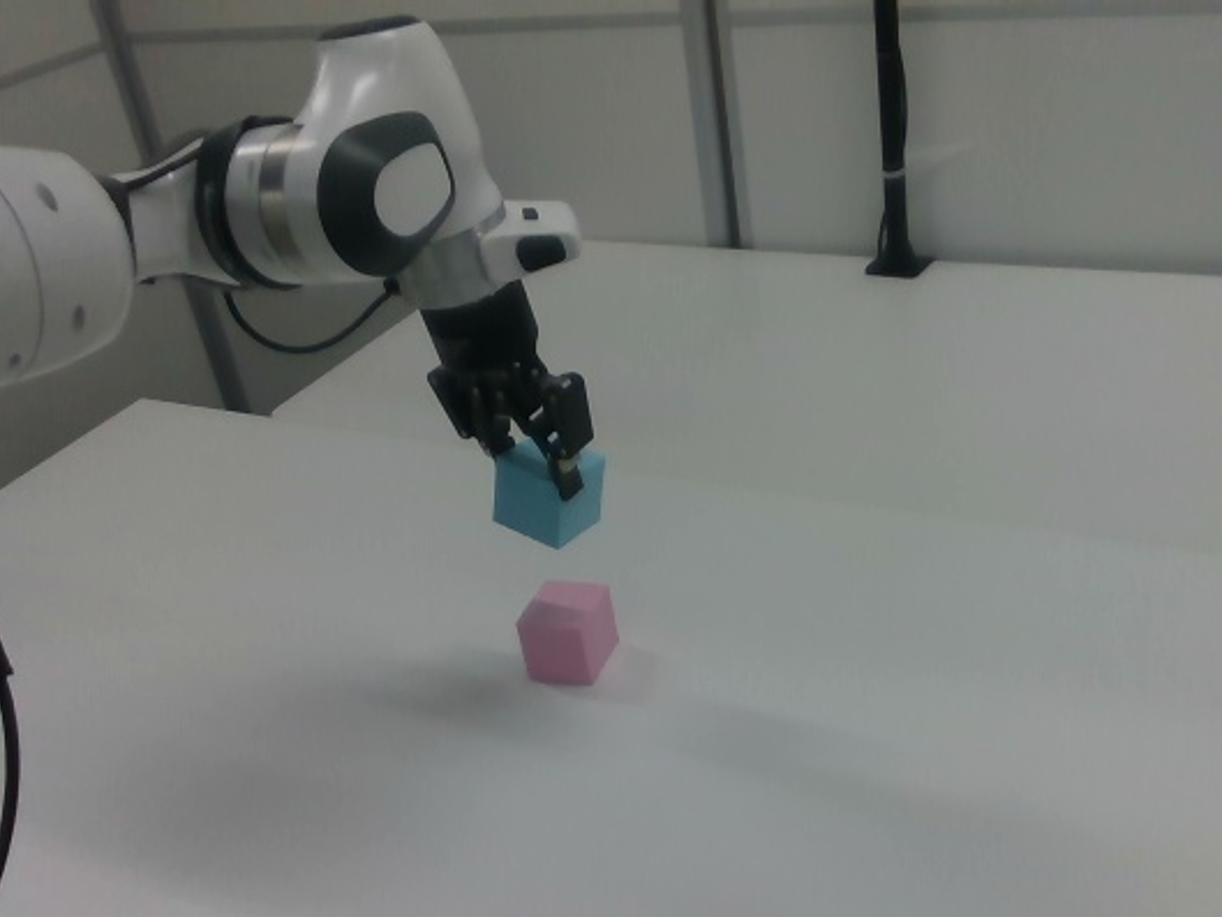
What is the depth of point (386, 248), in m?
0.844
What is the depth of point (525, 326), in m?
0.990
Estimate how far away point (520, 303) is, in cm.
98.3
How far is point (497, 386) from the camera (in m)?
1.011
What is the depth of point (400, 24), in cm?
87.1
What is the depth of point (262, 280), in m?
0.887
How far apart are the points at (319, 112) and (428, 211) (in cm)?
8.5
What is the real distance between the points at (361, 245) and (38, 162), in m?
0.213
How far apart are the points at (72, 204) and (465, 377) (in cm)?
40.8
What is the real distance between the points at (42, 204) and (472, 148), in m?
0.336
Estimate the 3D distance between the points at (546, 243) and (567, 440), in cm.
14.2
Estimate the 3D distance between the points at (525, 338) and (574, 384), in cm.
4.7
